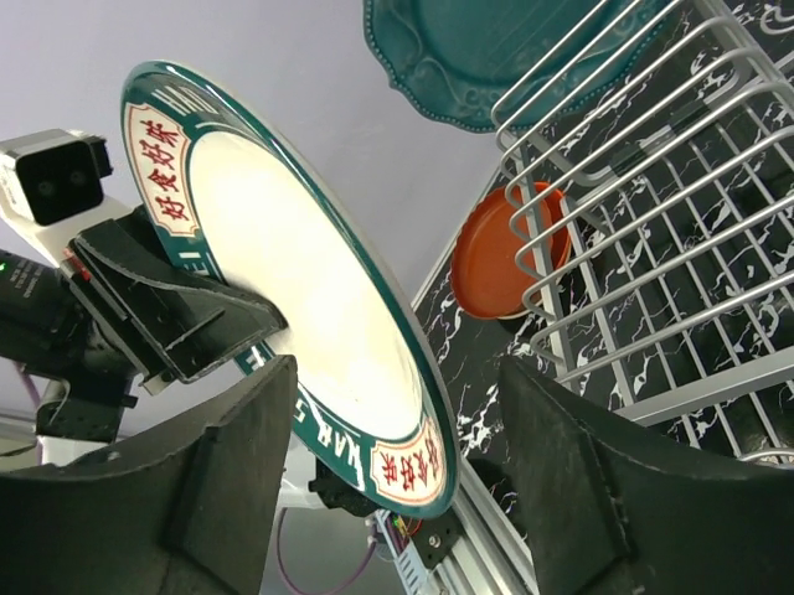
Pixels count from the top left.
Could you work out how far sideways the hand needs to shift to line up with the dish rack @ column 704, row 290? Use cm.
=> Right by 26.9 cm
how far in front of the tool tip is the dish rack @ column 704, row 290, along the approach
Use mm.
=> 199 mm
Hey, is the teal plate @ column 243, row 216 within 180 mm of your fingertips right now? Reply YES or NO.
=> YES
